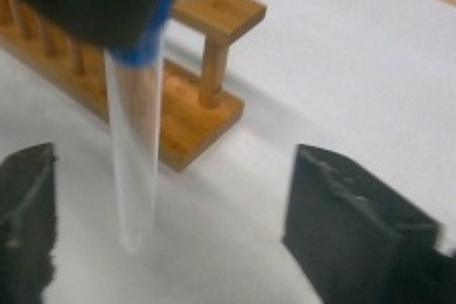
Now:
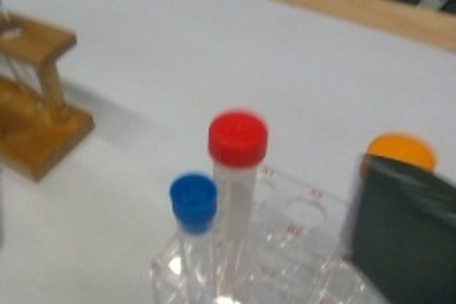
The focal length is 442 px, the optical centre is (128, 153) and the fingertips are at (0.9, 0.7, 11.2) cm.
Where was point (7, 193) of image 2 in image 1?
[143, 178]
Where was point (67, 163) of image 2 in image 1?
[213, 153]
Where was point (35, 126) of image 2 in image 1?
[179, 106]
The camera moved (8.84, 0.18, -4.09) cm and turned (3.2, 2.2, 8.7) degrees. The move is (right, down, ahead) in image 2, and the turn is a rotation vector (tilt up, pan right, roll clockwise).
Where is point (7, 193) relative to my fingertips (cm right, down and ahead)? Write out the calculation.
Same point in image 1: (143, 178)
Lens distortion: small
With the camera's turn undone = (143, 178) rotated by (-3.2, -2.2, -8.7) degrees = (132, 201)
Disparity in x = 132 − 7 = 125 px
Pixels from centre = 132 − 128 = 4 px
Depth = (focal length × move right − pixels from centre × move ahead) / disparity = (442 × 8.84 − 4 × (-4.09)) / 125 = (3907.28 − (-16.36)) / 125 = 3923.64 / 125 = 31.4 cm
Right of the camera = (x − centre x) × depth / focal length = (7 − 128) × 31.4 / 442 = -8.6 cm
Down from the camera = (y − centre y) × depth / focal length = (193 − 153) × 31.4 / 442 = 2.8 cm
Offset = (right, down, depth) − fingertips = (-8.6, 2.8, 31.4) − (0.9, 0.7, 11.2) = (-9.5, 2.1, 20.2) cm
Between the fingers? no
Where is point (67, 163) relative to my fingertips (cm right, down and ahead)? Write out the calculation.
Same point in image 1: (213, 153)
Lens distortion: small
With the camera's turn undone = (213, 153) rotated by (-3.2, -2.2, -8.7) degrees = (197, 166)
Disparity in x = 197 − 67 = 130 px
Pixels from centre = 197 − 128 = 69 px
Depth = (focal length × move right − pixels from centre × move ahead) / disparity = (442 × 8.84 − 69 × (-4.09)) / 130 = (3907.28 − (-282.21)) / 130 = 4189.49 / 130 = 32.2 cm
Right of the camera = (x − centre x) × depth / focal length = (67 − 128) × 32.2 / 442 = -4.4 cm
Down from the camera = (y − centre y) × depth / focal length = (163 − 153) × 32.2 / 442 = 0.7 cm
Offset = (right, down, depth) − fingertips = (-4.4, 0.7, 32.2) − (0.9, 0.7, 11.2) = (-5.3, 0.0, 21.0) cm
Between the fingers? no
